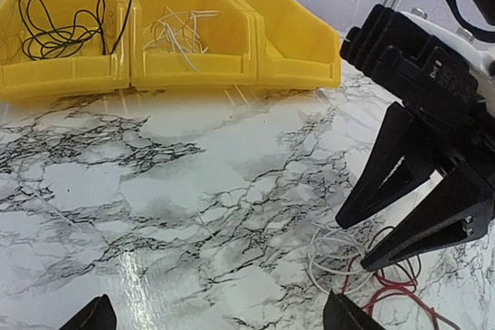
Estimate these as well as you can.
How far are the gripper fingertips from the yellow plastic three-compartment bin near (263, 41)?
25.5 cm, roughly.
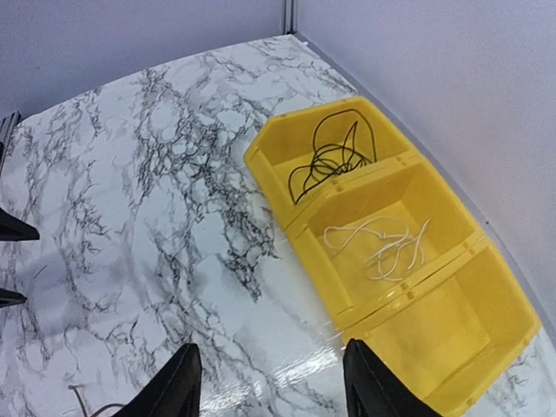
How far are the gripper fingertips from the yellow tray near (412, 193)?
31.2 cm, roughly.
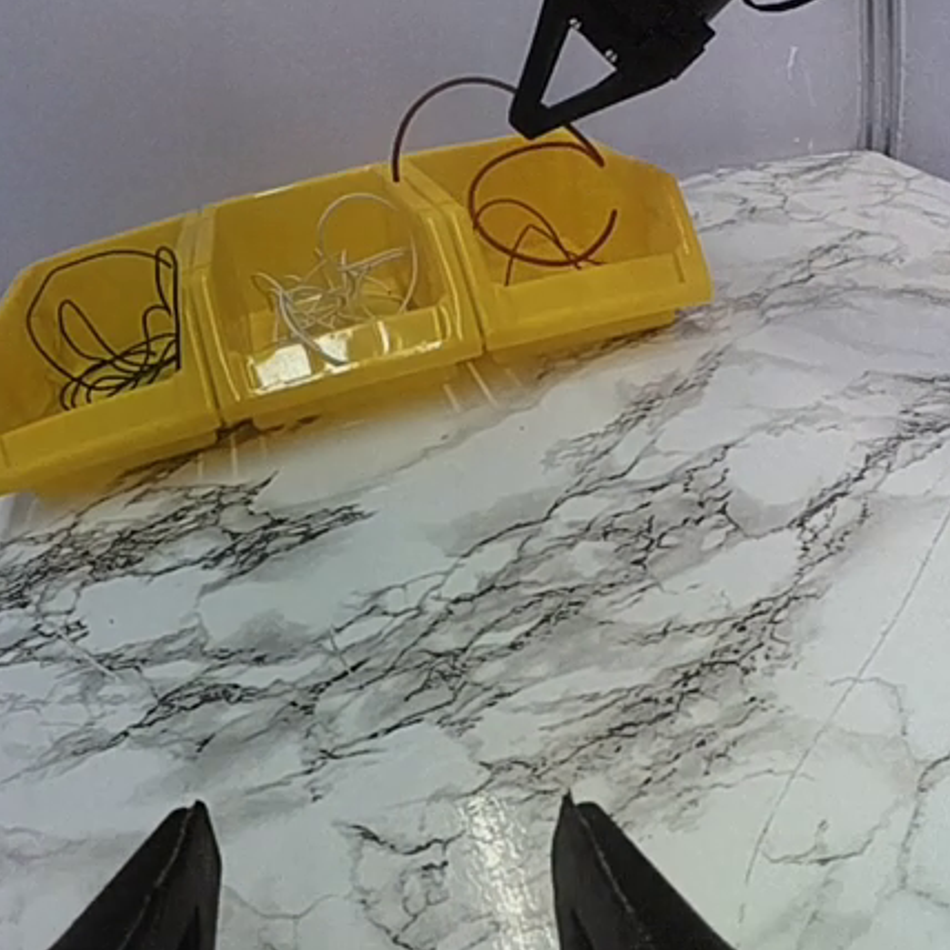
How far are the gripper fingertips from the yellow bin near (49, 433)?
28.2 cm, roughly.
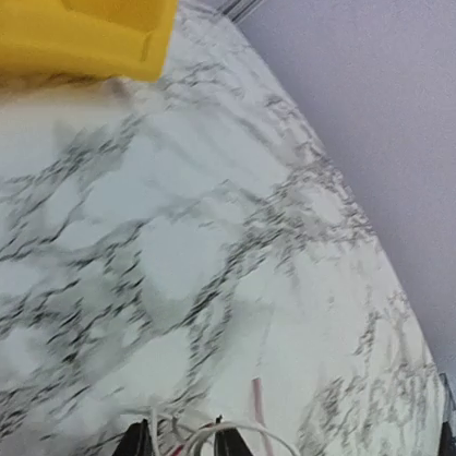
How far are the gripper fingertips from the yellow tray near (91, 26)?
18.4 cm, roughly.
